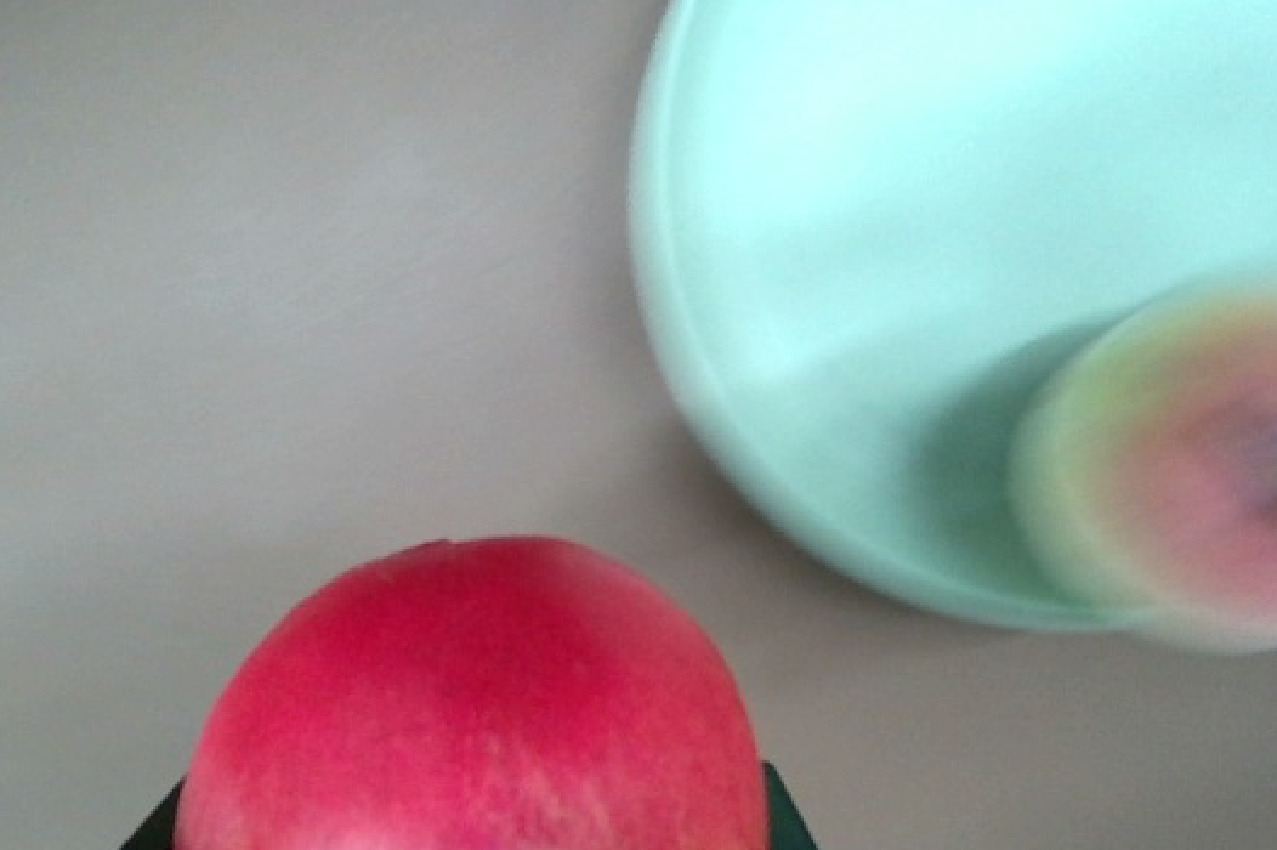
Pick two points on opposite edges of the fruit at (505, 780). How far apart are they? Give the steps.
Physical size ~ 7.2 cm
Opposite edges: (188, 780), (761, 780)
Size in pixels = 761 - 188 = 573 px
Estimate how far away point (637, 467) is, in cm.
28.2
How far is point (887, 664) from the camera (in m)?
0.284
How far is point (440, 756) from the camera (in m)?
0.102
